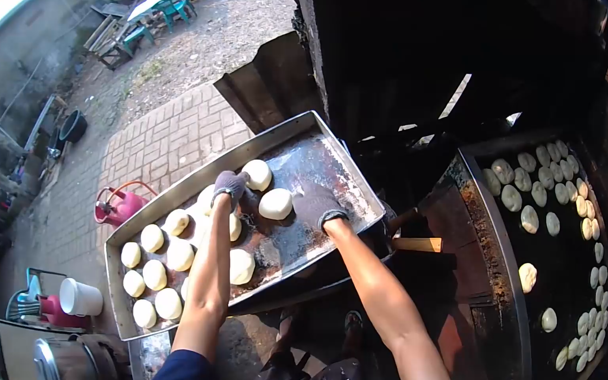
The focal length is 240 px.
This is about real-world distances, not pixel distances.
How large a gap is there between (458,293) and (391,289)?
559 mm

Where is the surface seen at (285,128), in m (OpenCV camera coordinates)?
(-0.050, -0.171, 0.660)

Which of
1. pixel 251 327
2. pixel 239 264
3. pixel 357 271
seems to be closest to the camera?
pixel 357 271

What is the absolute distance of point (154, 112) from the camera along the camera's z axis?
2250 millimetres

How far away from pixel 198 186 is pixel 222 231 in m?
0.286

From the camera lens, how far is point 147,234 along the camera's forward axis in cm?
63.0

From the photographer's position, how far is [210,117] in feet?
6.614

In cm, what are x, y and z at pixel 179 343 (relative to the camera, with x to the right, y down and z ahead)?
(-16.8, 20.3, 24.7)

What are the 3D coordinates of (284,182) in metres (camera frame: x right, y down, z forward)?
(-0.052, -0.019, 0.641)

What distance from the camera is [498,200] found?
63.1cm

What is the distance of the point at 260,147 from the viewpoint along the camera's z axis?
26.28 inches

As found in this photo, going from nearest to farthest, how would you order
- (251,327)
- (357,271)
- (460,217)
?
(357,271), (460,217), (251,327)

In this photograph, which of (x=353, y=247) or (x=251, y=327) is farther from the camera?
(x=251, y=327)

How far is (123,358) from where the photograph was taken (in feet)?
3.389

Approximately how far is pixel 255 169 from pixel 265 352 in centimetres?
114.9

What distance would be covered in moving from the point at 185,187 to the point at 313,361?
119.1cm

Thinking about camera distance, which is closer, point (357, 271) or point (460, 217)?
point (357, 271)

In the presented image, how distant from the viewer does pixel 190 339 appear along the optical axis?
25.6 centimetres

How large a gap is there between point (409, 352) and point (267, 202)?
450 mm

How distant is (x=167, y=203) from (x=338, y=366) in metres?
0.727

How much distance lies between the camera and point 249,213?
62.3 cm

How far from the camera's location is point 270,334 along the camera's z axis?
1.204 m
